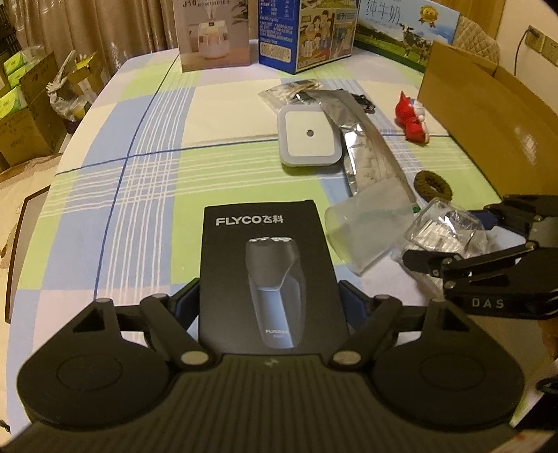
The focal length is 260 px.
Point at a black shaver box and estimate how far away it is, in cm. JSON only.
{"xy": [269, 272], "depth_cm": 14.0}
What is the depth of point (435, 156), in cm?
29.9
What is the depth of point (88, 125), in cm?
33.3
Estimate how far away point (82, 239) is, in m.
0.21
